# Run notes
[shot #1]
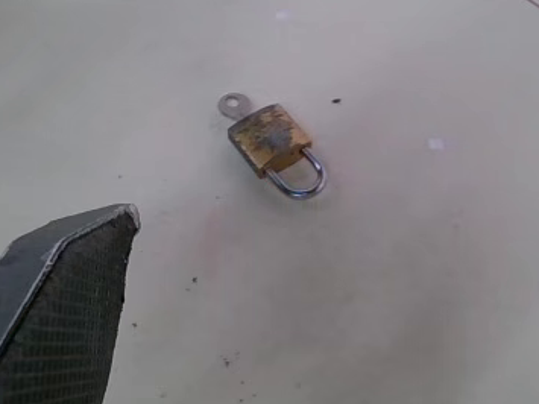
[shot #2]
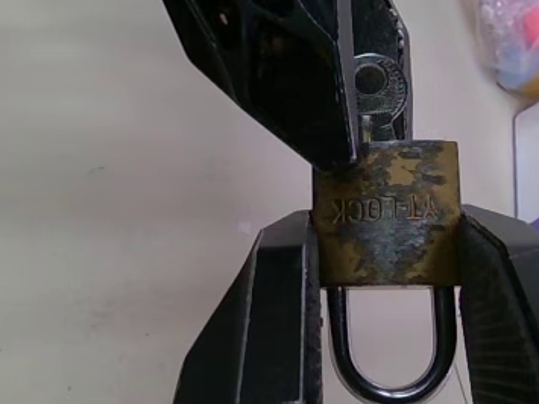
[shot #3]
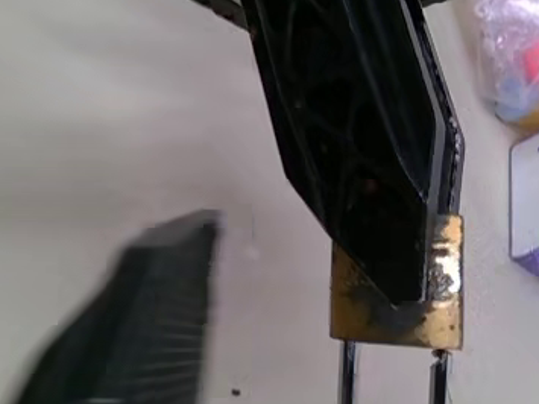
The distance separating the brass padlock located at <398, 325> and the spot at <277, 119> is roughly 1.7 inches.
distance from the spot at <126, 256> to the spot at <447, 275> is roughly 2.2 inches
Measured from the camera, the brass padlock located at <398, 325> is 4.2 inches away.
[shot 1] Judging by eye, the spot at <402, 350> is 6.9 inches from the camera.
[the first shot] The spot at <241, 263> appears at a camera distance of 8.0 inches.
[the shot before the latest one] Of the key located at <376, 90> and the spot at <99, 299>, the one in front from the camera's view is the key located at <376, 90>.
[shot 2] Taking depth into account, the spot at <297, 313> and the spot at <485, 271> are 1.1 inches apart.
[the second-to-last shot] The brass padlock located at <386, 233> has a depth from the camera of 3.7 inches.
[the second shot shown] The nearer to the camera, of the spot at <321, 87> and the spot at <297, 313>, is the spot at <297, 313>.
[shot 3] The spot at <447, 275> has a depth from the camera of 4.1 inches.
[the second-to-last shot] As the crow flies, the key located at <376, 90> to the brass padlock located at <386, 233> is 1.2 inches.
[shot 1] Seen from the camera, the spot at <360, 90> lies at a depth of 9.7 inches.
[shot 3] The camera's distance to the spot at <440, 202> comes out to 4.0 inches.
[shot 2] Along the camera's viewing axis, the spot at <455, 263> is 3.6 inches out.
